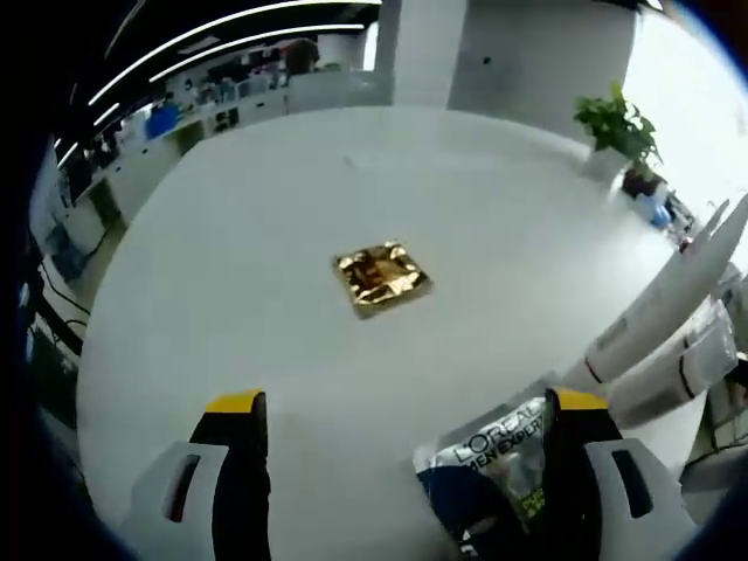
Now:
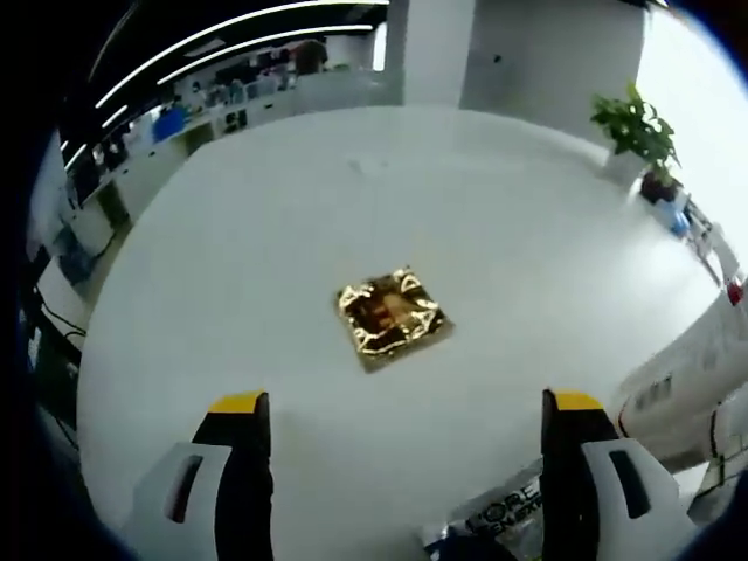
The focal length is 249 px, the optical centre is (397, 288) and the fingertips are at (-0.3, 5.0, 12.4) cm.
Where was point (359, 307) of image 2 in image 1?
[354, 269]
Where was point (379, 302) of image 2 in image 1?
[372, 266]
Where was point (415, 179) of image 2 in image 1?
[403, 172]
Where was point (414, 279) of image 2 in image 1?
[401, 249]
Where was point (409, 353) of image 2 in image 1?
[397, 304]
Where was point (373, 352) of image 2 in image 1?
[367, 302]
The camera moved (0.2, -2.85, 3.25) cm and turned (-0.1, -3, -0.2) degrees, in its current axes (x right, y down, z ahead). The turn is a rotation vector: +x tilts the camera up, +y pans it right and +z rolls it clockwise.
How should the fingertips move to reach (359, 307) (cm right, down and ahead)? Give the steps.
Match in image 1: (354, 269)
Lens distortion: small
Corrected for the turn = (354, 269) rotated by (0.1, 3, 0.2) degrees = (367, 269)
Disparity in y = 269 - 307 = -38 px
Pixels from centre = 269 - 288 = -19 px
Depth = (focal length * move down - pixels from centre * move ahead) / disparity = (249 * (-2.85) - (-19) * 3.25) / (-38) = (-709.65 - (-61.75)) / (-38) = -647.9 / (-38) = 17.1 cm
Right of the camera = (x - centre x) * depth / focal length = (359 - 397) * 17.1 / 249 = -2.6 cm
Down from the camera = (y - centre y) * depth / focal length = (307 - 288) * 17.1 / 249 = 1.3 cm
From the fingertips = (right, down, depth) - fingertips = (-2.6, 1.3, 17.1) - (-0.3, 5.0, 12.4) = (-2.3, -3.7, 4.7) cm
Between the fingers? no
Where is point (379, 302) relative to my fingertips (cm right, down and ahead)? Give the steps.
Match in image 1: (372, 266)
Lens distortion: small
Corrected for the turn = (372, 266) rotated by (0.1, 3, 0.2) degrees = (385, 266)
Disparity in y = 266 - 302 = -36 px
Pixels from centre = 266 - 288 = -22 px
Depth = (focal length * move down - pixels from centre * move ahead) / disparity = (249 * (-2.85) - (-22) * 3.25) / (-36) = (-709.65 - (-71.5)) / (-36) = -638.15 / (-36) = 17.7 cm
Right of the camera = (x - centre x) * depth / focal length = (379 - 397) * 17.7 / 249 = -1.3 cm
Down from the camera = (y - centre y) * depth / focal length = (302 - 288) * 17.7 / 249 = 1.0 cm
From the fingertips = (right, down, depth) - fingertips = (-1.3, 1.0, 17.7) - (-0.3, 5.0, 12.4) = (-1.0, -4.0, 5.3) cm
Between the fingers? no
